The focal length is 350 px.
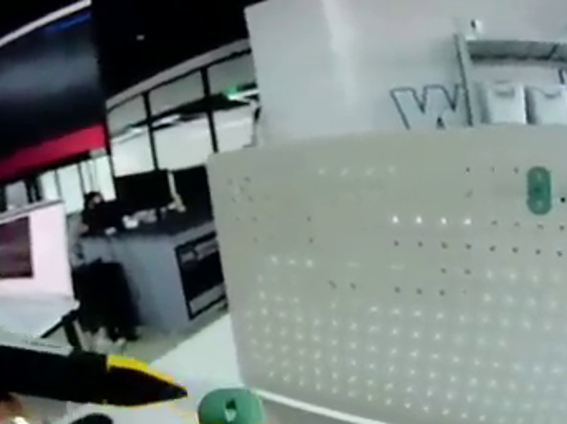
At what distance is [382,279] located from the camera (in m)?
0.369

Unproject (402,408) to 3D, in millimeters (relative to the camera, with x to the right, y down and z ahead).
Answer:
(159, 238, 377)

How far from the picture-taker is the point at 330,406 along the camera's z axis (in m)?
0.433

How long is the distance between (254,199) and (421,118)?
8.197 feet

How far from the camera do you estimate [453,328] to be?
334 mm

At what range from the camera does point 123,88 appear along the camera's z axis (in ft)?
14.570

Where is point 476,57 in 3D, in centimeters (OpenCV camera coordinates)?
(139.1, -114.2, 206.1)

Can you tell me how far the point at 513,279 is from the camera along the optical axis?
0.966 feet

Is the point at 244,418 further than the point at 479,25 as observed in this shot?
No

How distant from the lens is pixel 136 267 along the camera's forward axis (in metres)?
2.429

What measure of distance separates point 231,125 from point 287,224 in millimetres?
3690

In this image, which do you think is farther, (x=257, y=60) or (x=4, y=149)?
(x=257, y=60)

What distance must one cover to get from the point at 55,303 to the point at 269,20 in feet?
9.276

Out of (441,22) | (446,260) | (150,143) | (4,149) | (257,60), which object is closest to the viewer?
(446,260)

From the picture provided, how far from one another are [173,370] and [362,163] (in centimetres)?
50.2

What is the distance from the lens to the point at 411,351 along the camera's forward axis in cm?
36.2

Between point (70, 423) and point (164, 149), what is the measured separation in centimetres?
441.9

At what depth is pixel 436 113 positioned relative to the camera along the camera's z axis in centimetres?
247.4

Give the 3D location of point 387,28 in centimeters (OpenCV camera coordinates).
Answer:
(87.2, -150.2, 250.1)

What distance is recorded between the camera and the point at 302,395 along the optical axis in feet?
1.492

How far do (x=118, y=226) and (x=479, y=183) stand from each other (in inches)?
113.74

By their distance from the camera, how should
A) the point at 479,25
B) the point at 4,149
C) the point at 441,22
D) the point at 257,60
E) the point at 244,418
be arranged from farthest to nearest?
1. the point at 257,60
2. the point at 441,22
3. the point at 479,25
4. the point at 4,149
5. the point at 244,418
